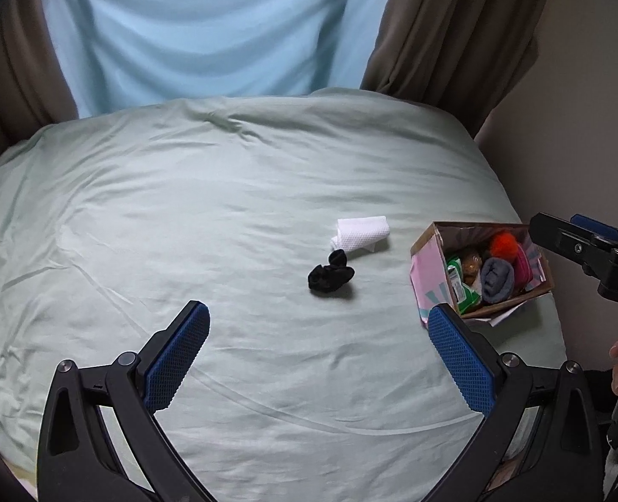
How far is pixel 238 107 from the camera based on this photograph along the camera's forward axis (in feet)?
1.820

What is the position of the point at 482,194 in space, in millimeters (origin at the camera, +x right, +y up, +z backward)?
(476, 148, -585)

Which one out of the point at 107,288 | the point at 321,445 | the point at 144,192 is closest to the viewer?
the point at 321,445

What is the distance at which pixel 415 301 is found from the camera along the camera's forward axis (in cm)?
43.8

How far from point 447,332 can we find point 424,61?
0.840 meters

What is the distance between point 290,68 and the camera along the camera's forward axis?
30.54 inches

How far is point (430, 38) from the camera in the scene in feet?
1.630

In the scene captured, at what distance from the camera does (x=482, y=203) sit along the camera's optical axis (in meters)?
0.567

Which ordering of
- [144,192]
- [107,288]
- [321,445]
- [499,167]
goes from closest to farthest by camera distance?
[321,445]
[107,288]
[144,192]
[499,167]

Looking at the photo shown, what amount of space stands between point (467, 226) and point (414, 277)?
0.452 feet

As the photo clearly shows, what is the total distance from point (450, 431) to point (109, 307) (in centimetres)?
62.1

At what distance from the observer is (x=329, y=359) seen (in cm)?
37.5

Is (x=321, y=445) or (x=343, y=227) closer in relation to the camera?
(x=321, y=445)

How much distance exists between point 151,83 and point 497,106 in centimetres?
130.2

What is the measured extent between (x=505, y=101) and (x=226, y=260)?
104.8cm

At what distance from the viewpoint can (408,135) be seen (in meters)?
0.631

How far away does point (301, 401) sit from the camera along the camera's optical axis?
33.9 cm

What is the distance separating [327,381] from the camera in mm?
358

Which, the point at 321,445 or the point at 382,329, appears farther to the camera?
the point at 382,329

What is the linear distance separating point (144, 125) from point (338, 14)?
2.324 feet

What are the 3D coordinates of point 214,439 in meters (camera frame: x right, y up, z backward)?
(-0.141, -0.281, -0.290)

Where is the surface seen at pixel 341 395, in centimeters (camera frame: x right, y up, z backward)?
(4.7, -22.2, -35.0)

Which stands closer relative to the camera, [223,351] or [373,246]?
[223,351]
